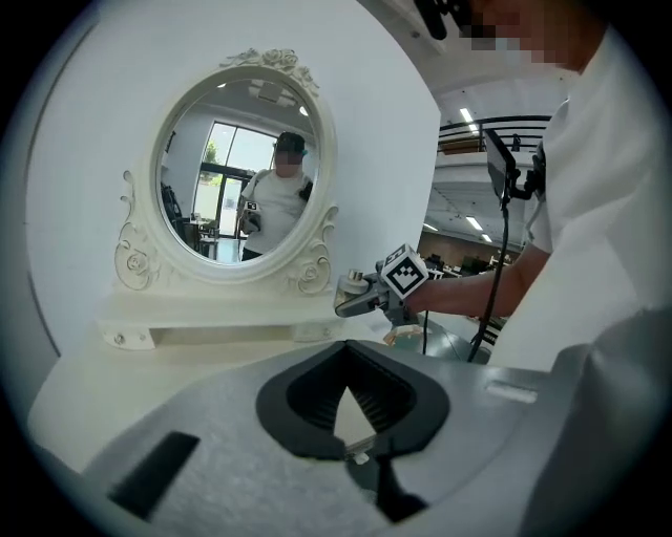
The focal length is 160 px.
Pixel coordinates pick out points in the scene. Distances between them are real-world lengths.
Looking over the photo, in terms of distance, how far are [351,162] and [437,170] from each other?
279.7 cm

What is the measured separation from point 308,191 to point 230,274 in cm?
33.4

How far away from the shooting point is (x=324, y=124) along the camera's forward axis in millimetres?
382

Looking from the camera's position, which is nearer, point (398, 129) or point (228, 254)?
point (228, 254)

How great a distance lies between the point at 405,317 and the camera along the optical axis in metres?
0.317

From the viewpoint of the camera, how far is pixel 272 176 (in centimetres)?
41.5

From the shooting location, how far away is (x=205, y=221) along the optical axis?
0.366 meters

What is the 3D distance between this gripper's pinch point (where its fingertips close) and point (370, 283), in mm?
247

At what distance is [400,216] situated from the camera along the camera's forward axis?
713 mm

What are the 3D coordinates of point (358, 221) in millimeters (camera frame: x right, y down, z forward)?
(78, -179, 594)

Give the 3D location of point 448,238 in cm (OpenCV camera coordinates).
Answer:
(346.5, -92.8, 435.0)

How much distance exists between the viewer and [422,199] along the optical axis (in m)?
0.771

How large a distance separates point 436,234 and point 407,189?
479.8cm

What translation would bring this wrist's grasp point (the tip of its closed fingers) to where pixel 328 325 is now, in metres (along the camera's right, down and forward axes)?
(-0.040, 0.127, 0.367)

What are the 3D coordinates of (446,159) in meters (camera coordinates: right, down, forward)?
(1.831, -1.834, 2.062)

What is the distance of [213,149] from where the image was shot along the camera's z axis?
0.312 meters

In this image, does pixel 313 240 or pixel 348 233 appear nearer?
pixel 313 240

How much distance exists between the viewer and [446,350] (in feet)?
5.226

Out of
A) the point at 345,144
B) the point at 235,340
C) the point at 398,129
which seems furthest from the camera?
the point at 398,129

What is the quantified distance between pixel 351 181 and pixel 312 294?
1.392 ft

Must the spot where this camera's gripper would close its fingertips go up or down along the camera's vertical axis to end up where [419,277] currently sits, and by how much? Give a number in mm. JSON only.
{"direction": "up", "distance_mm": 36}

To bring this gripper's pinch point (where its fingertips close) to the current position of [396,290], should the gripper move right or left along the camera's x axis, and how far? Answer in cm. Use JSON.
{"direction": "right", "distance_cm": 9.8}

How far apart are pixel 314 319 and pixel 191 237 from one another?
0.431m

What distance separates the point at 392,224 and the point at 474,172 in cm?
256.1

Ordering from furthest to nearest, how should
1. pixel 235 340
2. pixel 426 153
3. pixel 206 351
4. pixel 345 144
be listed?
1. pixel 426 153
2. pixel 345 144
3. pixel 235 340
4. pixel 206 351

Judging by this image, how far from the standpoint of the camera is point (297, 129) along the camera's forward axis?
14.95 inches

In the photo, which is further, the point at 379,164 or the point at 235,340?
the point at 379,164
